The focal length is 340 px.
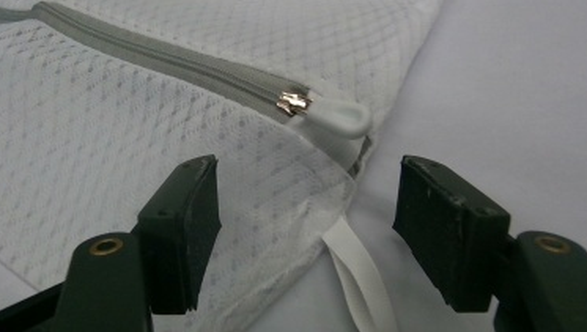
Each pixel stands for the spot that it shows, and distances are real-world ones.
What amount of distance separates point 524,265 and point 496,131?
0.285 feet

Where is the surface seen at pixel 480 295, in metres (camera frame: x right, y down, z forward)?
(0.041, 0.028, 0.074)

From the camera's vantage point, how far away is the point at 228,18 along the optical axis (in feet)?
0.556

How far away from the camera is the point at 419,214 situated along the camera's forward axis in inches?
3.46

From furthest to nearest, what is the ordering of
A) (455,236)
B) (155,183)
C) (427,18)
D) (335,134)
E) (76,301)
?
1. (427,18)
2. (155,183)
3. (335,134)
4. (455,236)
5. (76,301)

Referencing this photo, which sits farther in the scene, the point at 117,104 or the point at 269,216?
the point at 117,104

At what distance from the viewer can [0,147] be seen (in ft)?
0.526

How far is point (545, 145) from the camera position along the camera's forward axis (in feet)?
0.418

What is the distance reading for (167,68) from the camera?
0.497 ft

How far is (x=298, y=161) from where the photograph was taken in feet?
0.367

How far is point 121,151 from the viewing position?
144 millimetres

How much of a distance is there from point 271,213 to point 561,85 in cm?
12.6

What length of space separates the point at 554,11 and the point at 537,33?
15 mm

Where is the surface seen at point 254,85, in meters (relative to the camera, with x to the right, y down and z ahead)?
(-0.015, -0.031, 0.131)

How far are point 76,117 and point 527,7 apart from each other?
0.215 metres

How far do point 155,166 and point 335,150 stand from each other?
74 millimetres

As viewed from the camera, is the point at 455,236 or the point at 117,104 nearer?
the point at 455,236

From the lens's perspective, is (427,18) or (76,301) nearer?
(76,301)

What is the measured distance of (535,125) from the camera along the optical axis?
132 mm

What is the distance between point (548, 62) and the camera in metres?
0.142

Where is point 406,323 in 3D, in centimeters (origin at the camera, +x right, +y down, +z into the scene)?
(3.6, 5.0, 10.8)

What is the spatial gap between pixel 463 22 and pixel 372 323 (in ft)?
0.460

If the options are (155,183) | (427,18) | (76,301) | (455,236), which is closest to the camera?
(76,301)
